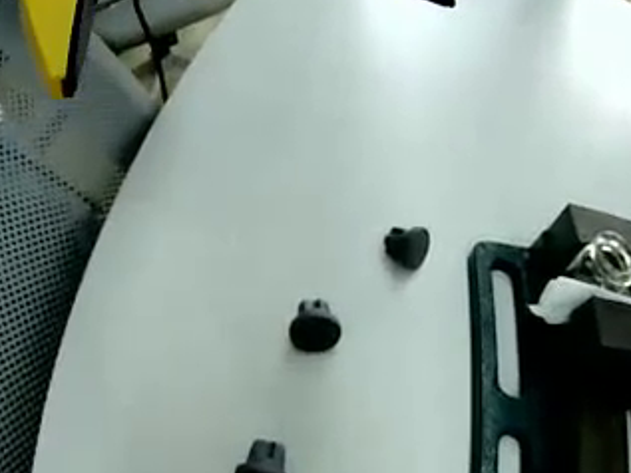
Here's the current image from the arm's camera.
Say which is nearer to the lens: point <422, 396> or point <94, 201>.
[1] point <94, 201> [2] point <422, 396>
[2] point <422, 396>
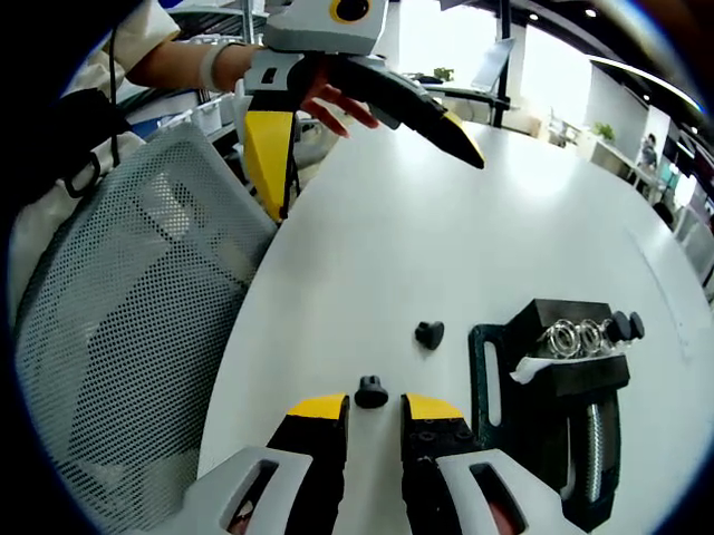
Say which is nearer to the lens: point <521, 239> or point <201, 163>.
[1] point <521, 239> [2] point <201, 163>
[2] point <201, 163>
